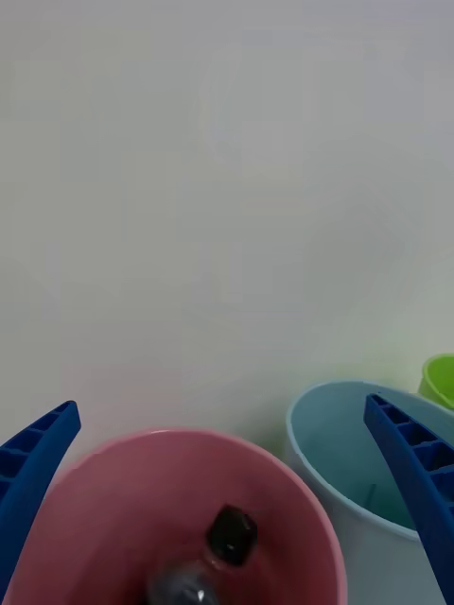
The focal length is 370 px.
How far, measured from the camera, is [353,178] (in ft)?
1.010

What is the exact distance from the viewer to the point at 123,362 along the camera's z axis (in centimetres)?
28.0

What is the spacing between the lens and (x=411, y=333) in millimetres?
425

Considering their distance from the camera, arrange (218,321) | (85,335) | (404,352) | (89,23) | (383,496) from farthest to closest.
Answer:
(404,352)
(383,496)
(218,321)
(85,335)
(89,23)

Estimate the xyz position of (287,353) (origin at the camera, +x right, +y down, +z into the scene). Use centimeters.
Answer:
(5.8, 4.6, 35.1)

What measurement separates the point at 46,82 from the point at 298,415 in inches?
11.61

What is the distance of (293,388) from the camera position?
0.374m

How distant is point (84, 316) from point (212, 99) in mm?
171

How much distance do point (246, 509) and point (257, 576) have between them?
41mm

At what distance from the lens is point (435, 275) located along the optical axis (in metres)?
0.405

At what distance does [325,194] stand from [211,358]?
16.6 centimetres

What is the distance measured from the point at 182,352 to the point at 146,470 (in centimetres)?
9.0

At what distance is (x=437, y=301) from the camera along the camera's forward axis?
1.389 feet

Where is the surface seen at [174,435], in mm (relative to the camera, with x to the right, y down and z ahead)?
(-36, 93, 263)

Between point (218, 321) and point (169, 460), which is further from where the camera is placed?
point (218, 321)

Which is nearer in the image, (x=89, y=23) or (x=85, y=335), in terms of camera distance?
(x=89, y=23)

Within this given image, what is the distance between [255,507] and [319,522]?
0.199 feet

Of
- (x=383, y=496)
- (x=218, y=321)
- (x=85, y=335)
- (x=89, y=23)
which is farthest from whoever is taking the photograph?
(x=383, y=496)

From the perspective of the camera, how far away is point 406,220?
352 mm

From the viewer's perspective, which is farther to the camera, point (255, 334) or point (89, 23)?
point (255, 334)

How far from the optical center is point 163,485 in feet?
0.889

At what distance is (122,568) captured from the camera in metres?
0.253

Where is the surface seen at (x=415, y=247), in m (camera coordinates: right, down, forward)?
(0.191, -0.058, 0.372)
